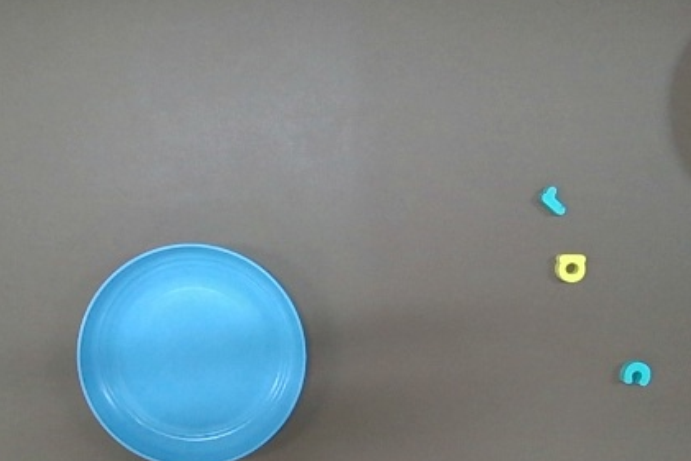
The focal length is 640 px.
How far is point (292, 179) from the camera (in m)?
0.563
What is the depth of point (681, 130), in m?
0.562
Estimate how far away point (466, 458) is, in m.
0.586
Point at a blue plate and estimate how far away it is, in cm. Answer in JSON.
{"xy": [189, 332], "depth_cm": 57.0}
